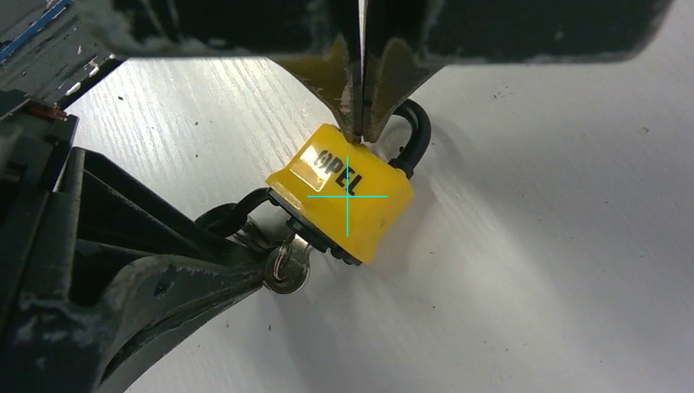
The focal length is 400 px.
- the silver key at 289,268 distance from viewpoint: 16 centimeters.
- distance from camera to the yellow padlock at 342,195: 14 centimeters.
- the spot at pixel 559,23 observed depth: 3 centimeters.
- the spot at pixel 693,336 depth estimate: 12 centimeters.
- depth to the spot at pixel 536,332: 14 centimeters.
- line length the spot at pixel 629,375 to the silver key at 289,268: 12 centimeters.
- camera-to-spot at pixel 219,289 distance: 13 centimeters.
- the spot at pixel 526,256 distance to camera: 14 centimeters.
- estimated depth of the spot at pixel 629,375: 13 centimeters.
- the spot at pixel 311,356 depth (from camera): 16 centimeters.
